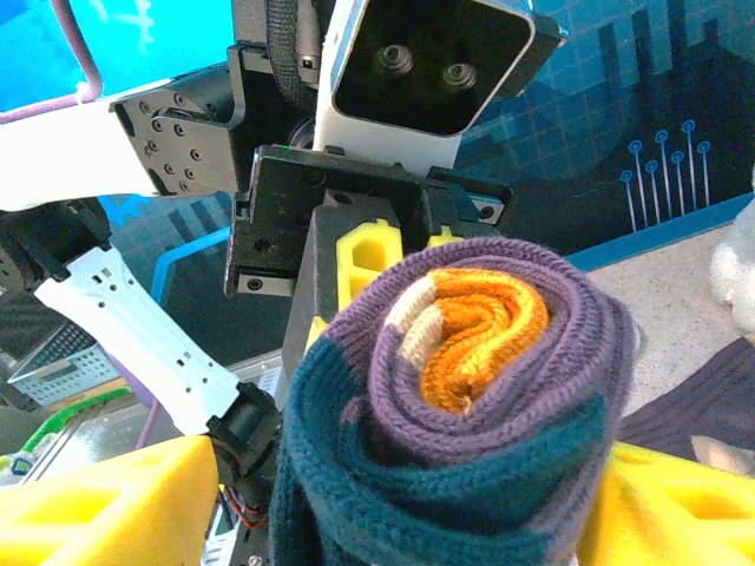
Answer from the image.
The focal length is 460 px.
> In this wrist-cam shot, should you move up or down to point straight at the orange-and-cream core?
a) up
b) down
a)
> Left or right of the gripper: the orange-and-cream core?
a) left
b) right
b)
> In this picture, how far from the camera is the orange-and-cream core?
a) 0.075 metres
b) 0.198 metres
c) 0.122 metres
a)
